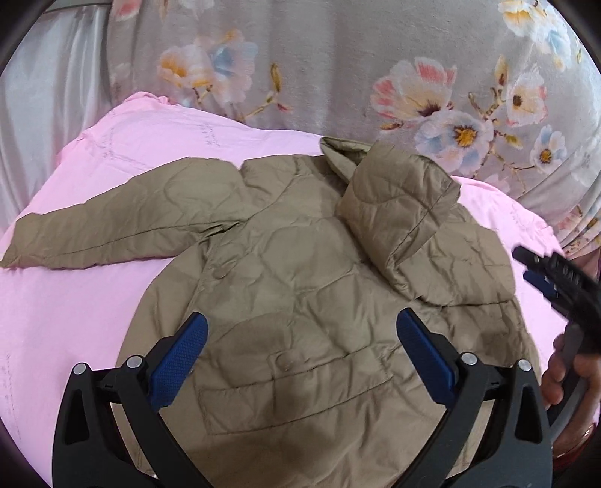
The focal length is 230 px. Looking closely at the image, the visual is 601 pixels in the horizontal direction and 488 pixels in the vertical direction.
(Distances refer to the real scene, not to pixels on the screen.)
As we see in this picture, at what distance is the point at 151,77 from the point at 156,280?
60.1 centimetres

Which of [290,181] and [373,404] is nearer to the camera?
[373,404]

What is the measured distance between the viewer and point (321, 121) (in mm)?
479

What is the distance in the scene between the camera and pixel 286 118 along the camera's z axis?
1.584ft

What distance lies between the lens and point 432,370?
68 mm

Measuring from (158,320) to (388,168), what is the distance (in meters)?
0.252

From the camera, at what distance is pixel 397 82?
1.189 feet

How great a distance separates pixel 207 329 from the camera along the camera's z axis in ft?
0.362

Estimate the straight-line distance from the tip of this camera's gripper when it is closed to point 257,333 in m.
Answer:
0.061

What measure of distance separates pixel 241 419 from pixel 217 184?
0.864ft

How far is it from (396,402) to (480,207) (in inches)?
21.41

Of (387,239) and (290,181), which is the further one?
(290,181)

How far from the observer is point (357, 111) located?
1.454 feet

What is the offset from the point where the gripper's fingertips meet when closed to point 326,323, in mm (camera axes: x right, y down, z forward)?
(22, 32, 53)

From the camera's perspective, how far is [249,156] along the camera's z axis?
1.303ft

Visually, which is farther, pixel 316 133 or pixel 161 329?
pixel 316 133

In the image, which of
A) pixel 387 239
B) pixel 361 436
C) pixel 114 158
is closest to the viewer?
pixel 361 436

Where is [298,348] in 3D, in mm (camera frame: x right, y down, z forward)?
(-2, 81, 167)

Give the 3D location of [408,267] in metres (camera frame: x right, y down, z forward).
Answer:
(0.124, 0.028, 0.244)

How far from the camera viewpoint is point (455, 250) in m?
0.278

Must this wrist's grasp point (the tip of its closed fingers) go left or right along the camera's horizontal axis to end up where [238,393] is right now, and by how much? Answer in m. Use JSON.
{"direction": "left", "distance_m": 0.043}

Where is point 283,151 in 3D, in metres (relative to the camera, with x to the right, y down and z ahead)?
(-0.035, -0.184, 0.431)

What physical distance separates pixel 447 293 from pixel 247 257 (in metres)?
0.225

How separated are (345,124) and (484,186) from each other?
432 millimetres

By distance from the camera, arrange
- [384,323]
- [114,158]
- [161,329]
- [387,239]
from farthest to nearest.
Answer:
[114,158] → [387,239] → [384,323] → [161,329]

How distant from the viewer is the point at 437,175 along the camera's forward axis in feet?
0.591

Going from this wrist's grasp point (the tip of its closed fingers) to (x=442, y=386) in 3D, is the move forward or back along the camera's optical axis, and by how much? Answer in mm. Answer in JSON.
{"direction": "back", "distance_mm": 72}
